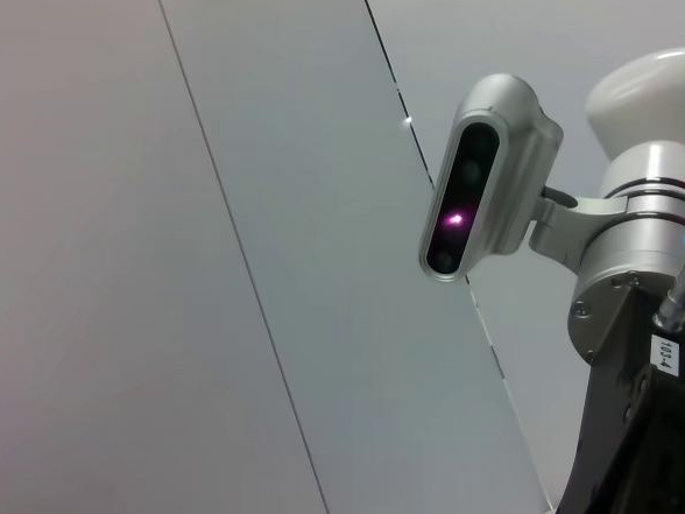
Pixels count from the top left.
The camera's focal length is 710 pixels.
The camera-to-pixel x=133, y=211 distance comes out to 19.9 inches.
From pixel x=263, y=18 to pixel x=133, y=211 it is 11.2 inches.
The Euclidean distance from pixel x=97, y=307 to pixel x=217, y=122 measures 8.3 inches.
